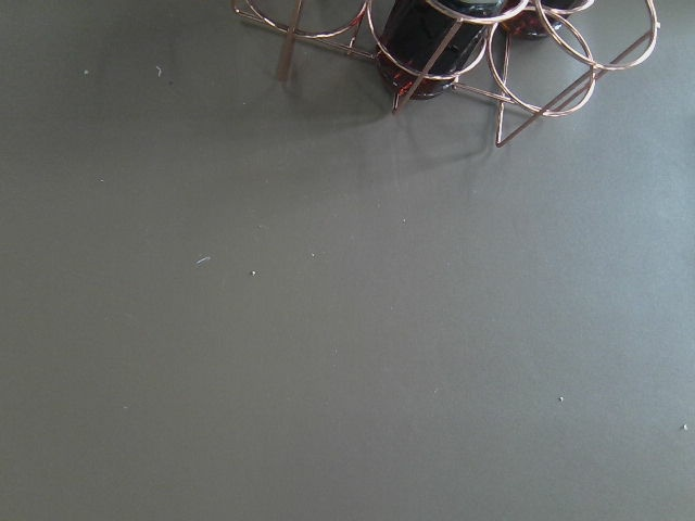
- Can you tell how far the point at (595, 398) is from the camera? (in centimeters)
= 38.6
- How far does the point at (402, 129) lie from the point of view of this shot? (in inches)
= 15.4
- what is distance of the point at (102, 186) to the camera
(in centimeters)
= 32.7
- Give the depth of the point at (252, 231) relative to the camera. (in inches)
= 13.6
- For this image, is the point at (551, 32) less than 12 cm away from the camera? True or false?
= False
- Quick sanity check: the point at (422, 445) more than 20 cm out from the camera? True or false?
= True
